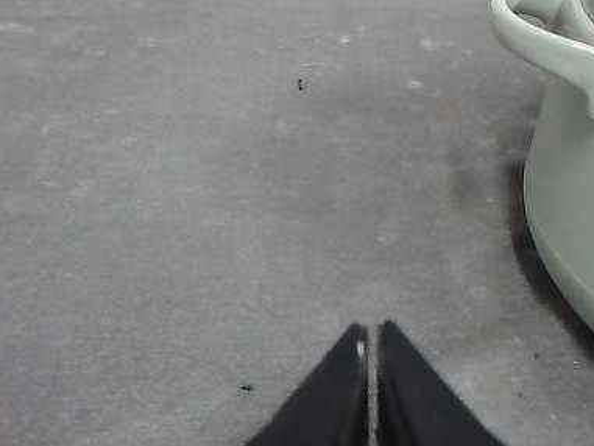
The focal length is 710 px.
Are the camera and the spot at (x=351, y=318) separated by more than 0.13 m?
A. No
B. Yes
B
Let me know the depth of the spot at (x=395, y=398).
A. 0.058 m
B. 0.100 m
B
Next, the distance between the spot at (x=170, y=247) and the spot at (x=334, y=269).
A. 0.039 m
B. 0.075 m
B
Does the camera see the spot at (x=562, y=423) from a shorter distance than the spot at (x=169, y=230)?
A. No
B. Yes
B
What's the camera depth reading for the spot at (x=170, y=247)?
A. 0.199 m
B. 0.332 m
B
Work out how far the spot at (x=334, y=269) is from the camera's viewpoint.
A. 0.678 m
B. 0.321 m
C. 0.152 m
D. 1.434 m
B
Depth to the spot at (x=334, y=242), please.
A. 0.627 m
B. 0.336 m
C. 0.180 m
B
